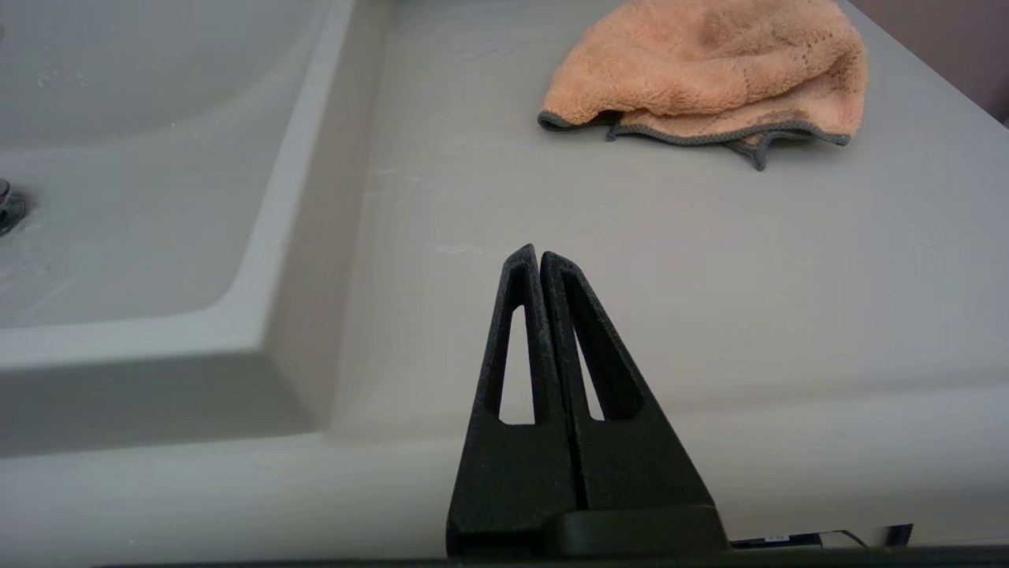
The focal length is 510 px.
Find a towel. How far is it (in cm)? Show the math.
Pixel: (737, 73)
Endpoints: (551, 85), (865, 85)
Apparent size = 865 − 551 = 314 px
Physical size ≈ 16.7 cm
Depth = focal length × physical size ÷ apparent size = 510 × 16.7 ÷ 314 = 27.1 cm
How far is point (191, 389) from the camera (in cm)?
17.4
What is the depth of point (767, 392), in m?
0.200
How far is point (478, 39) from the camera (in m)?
0.363
